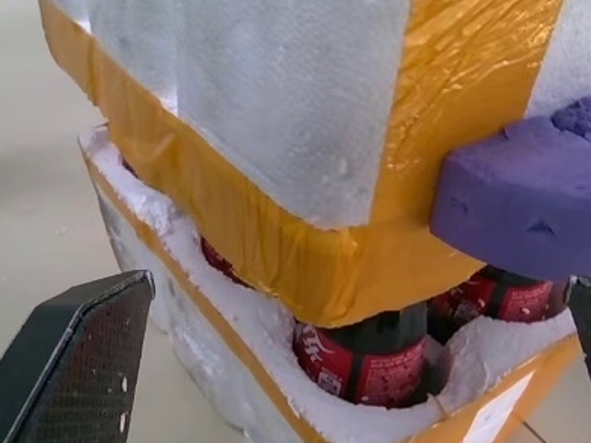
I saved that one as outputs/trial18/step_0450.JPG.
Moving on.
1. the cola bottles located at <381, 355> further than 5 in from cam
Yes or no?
Yes.
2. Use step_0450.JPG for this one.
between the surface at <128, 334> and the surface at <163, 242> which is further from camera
The surface at <163, 242>.
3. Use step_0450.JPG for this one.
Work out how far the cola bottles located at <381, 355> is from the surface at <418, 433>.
1.2 in.
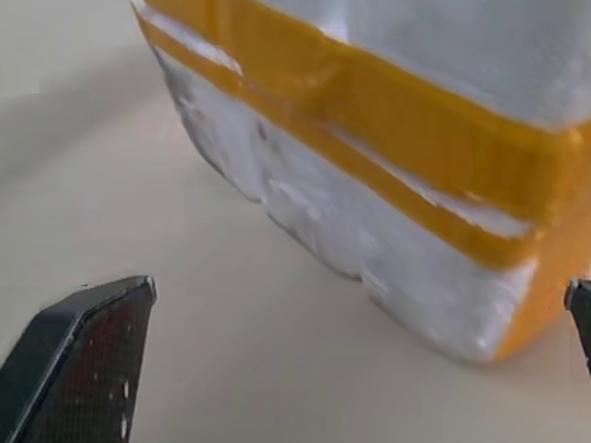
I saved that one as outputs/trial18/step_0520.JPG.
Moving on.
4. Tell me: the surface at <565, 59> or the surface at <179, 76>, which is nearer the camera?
The surface at <565, 59>.
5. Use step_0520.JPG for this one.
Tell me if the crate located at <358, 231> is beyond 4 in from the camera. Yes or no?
Yes.
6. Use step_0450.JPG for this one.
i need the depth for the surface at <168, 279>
11.2 in.
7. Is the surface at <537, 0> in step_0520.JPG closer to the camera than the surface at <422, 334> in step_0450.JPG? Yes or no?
Yes.
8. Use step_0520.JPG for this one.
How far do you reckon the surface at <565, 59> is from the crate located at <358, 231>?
5.4 in.
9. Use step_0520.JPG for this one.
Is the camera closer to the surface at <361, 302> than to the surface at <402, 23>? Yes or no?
No.
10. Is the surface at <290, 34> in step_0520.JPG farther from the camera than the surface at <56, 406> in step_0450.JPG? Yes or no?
Yes.
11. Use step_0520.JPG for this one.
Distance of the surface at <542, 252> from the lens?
8.0 in.
